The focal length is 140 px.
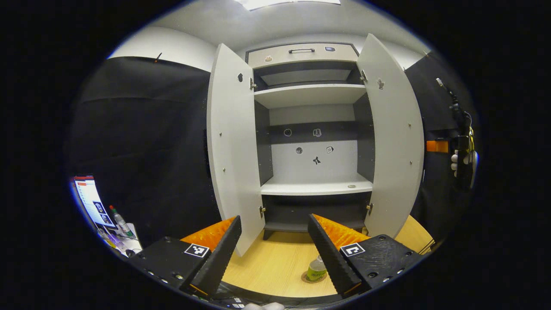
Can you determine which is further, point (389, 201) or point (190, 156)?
point (190, 156)

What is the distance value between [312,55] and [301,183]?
2.115 feet

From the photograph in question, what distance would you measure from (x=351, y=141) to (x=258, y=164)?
0.509 m

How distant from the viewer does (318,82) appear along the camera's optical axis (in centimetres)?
64.0

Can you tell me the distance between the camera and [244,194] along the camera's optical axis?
16.06 inches

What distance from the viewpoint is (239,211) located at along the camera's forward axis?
1.200 ft

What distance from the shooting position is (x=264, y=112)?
0.686 metres

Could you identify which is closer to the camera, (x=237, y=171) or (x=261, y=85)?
(x=237, y=171)

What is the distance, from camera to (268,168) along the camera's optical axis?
721mm

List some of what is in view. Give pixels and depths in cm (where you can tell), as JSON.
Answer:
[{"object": "lit screen", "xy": [92, 202]}, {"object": "cabinet", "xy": [316, 187], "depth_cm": 55.5}, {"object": "small clear bottle", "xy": [317, 269]}]

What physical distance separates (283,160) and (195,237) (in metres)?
0.706

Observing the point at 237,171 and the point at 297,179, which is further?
the point at 297,179

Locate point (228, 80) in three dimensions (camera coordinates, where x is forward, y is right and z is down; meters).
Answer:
(0.320, -0.142, -0.250)

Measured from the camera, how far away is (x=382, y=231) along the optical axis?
0.294 metres

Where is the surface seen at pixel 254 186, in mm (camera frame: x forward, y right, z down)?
(484, -85, 116)

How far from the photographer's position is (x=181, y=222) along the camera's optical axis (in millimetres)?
714

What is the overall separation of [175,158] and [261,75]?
2.465 ft

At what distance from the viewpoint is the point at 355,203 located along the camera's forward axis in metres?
0.655
